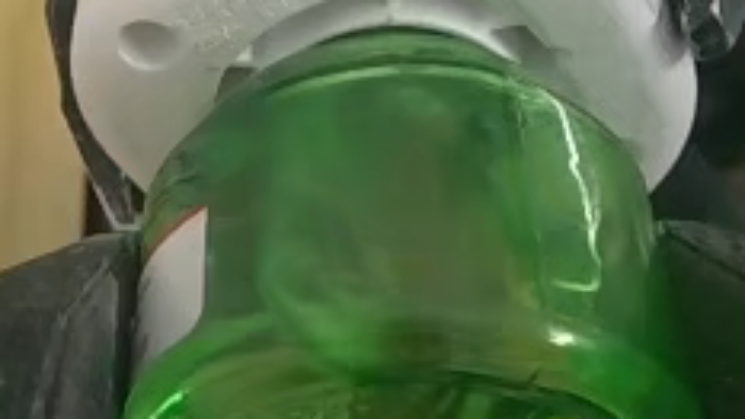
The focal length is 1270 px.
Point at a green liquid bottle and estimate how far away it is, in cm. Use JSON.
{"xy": [398, 359], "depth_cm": 8.0}
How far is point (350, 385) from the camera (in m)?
0.08
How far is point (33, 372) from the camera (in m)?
0.07
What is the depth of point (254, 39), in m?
0.11
